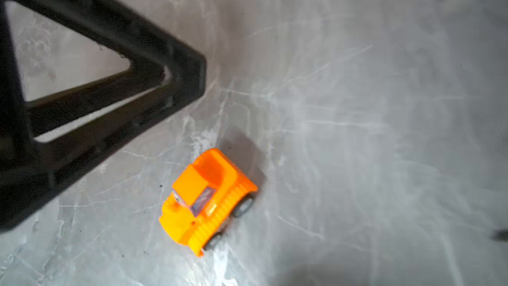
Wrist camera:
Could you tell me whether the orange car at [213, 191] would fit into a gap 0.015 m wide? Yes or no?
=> No
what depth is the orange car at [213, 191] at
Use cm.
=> 11.2
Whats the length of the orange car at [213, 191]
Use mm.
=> 41
